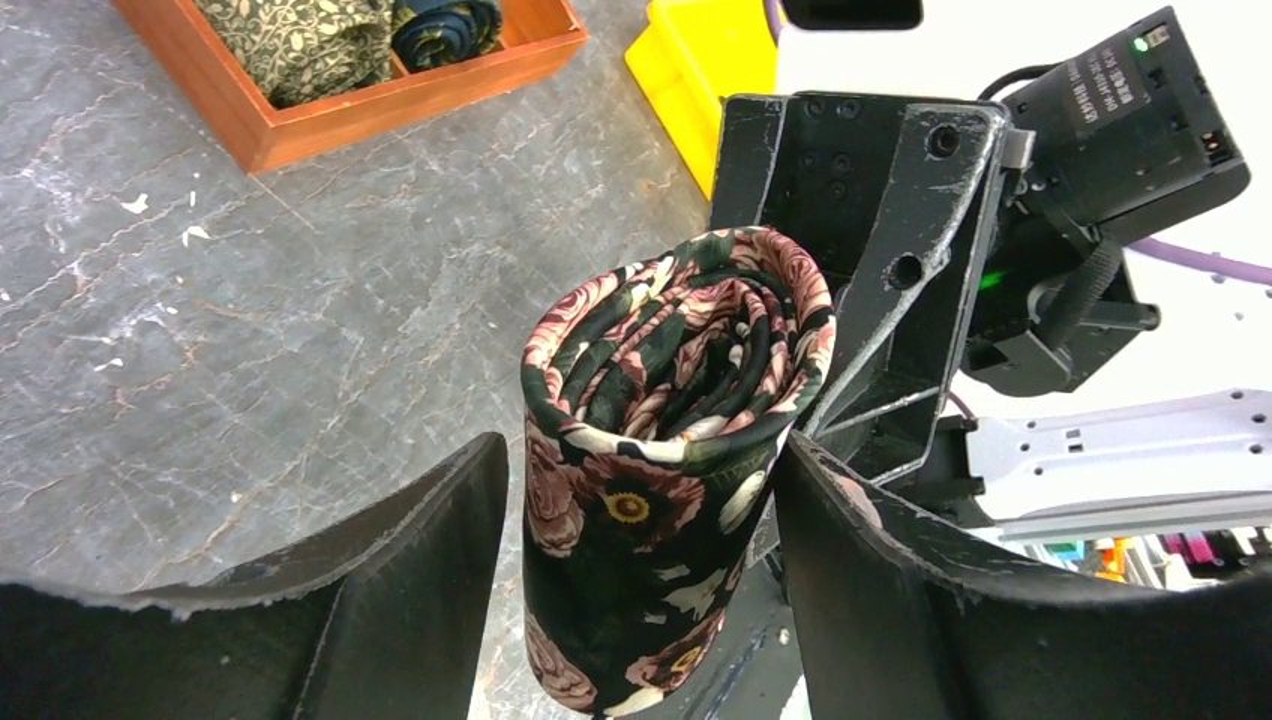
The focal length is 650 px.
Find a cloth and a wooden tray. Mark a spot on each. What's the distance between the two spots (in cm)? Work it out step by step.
Cloth: at (677, 356), depth ~ 14.4 cm
Wooden tray: at (272, 138), depth ~ 30.9 cm
Difference in the image plane ~ 21.5 cm
Depth difference = 30.9 - 14.4 = 16.5 cm
Distance = sqrt(difference in the image plane**2 + depth difference**2) = sqrt(21.5**2 + 16.5**2) = 27.1 cm
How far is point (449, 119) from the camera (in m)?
0.43
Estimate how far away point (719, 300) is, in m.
0.15
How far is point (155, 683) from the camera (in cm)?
4.7
